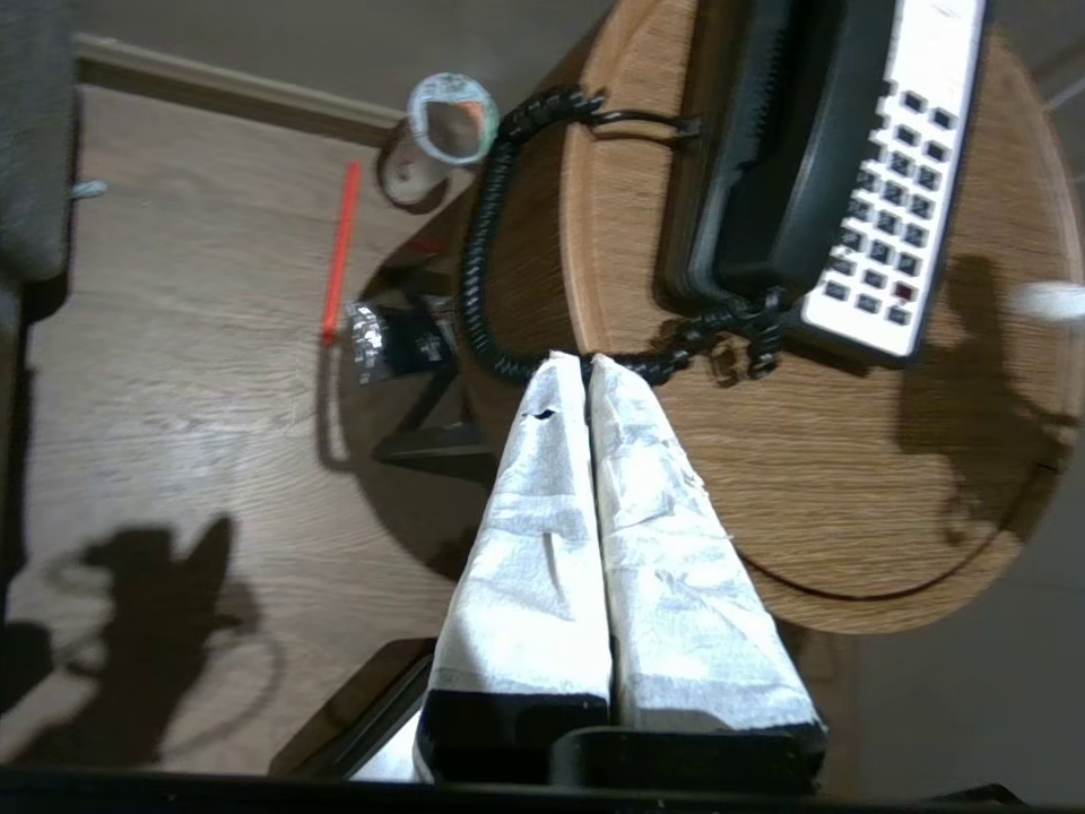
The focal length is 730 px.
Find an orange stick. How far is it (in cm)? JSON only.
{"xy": [355, 165], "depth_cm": 90.8}
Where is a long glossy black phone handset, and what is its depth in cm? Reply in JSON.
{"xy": [555, 105], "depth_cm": 32.7}
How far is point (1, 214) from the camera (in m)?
0.470
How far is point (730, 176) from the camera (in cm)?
32.3
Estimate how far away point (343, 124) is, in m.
0.878
